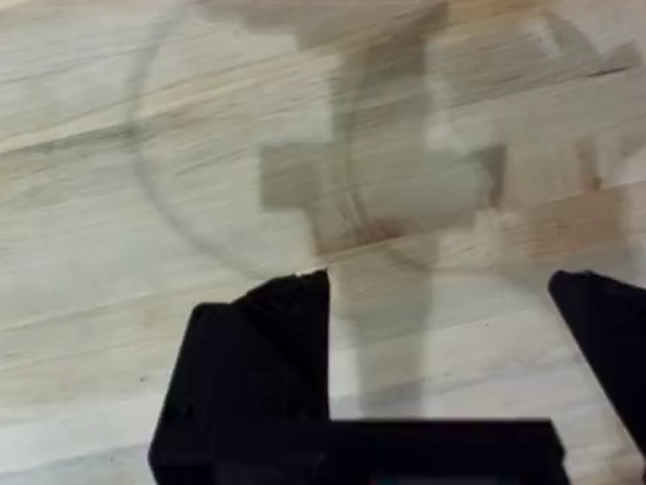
Of the surface at (568, 380) and the surface at (342, 59), the one sitting further away is the surface at (568, 380).
The distance between the lens and the surface at (469, 154) is 385 millimetres.
The scene depth at the surface at (599, 233) is 407 millimetres.
The actual distance between the surface at (469, 154) and the surface at (411, 328) is close to 155 millimetres.
